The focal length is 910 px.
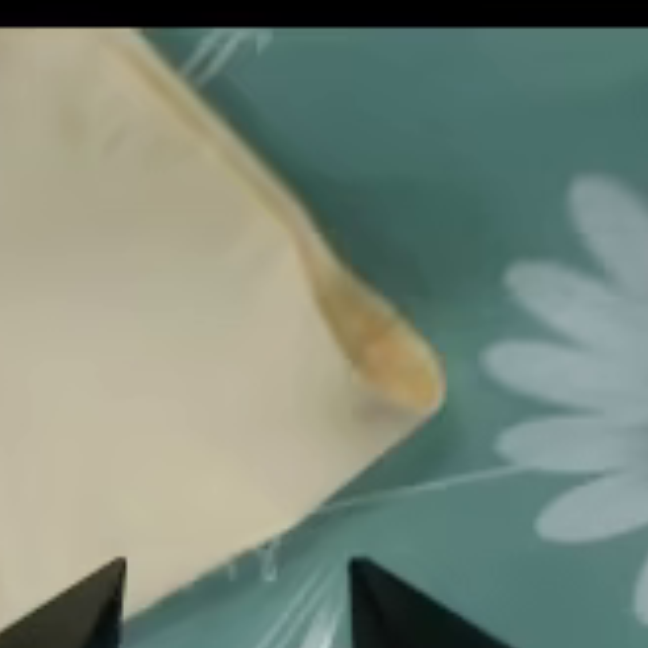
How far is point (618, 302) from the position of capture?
0.688 feet

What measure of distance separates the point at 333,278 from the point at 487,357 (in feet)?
0.139

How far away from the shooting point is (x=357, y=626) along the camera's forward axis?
18.6 cm

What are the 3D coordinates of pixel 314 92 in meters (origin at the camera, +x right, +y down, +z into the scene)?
(-0.003, -0.054, 0.219)

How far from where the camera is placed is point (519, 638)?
24.2 centimetres

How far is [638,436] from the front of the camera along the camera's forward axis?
21.6cm

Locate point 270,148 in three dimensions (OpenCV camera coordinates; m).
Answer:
(-0.013, -0.043, 0.226)

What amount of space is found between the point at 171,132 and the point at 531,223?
0.091 meters

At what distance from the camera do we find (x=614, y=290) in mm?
209

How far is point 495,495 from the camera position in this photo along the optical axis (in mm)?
232

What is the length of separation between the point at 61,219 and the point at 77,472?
0.081 meters

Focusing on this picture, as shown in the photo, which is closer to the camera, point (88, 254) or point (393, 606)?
point (393, 606)

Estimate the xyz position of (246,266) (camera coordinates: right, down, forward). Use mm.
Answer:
(-20, -15, 237)

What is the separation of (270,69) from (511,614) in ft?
0.500

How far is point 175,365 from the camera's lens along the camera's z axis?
254 mm

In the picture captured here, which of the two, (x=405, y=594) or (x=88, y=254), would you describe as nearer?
(x=405, y=594)

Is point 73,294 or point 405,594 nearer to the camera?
point 405,594

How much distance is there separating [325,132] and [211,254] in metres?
0.044

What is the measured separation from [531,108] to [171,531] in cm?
15.8

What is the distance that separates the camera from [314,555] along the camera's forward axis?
10.14 inches

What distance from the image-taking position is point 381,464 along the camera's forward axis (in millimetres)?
241
